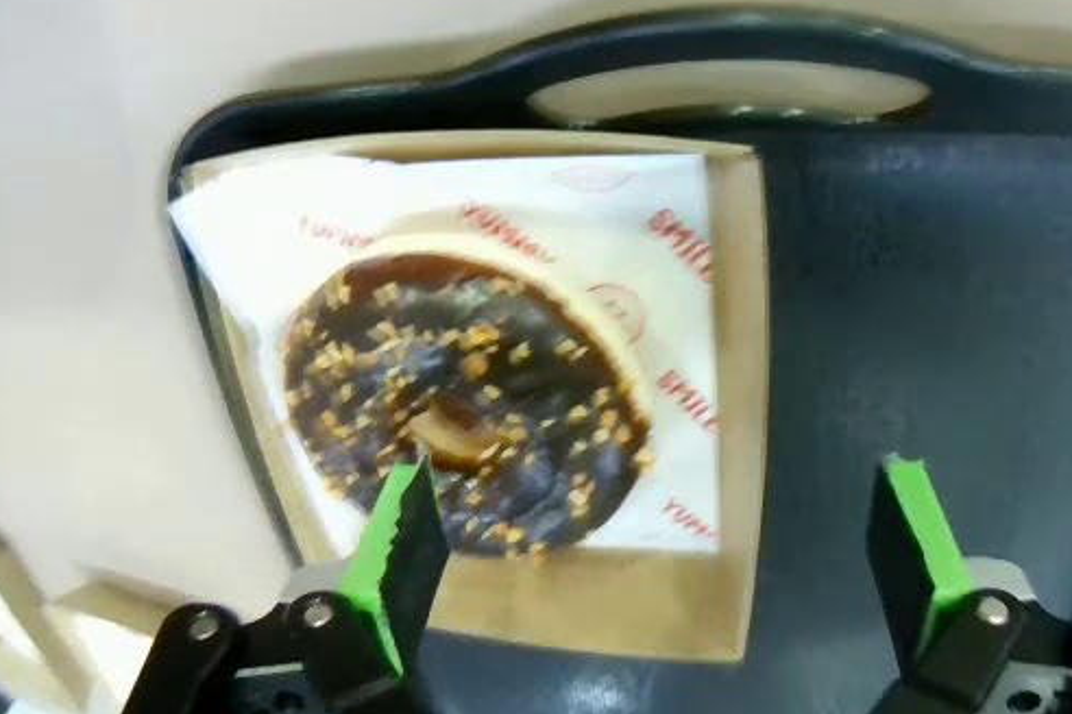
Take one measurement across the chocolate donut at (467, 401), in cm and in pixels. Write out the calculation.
Physical span ≈ 9.0 cm
Edges: (290, 329), (636, 478)
Span in pixels = √((636 − 290)² + (478 − 329)²) = 377 px
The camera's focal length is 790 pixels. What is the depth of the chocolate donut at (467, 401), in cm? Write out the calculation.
Depth = focal length × physical span ÷ span in pixels = 790 × 9.0 ÷ 377 = 18.9 cm
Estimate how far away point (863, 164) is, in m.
0.176
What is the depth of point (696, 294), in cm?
16.6
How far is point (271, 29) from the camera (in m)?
0.180
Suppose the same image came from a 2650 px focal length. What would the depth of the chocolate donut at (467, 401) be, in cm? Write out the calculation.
Depth = focal length × physical span ÷ span in pixels = 2650 × 9.0 ÷ 377 = 63.3 cm
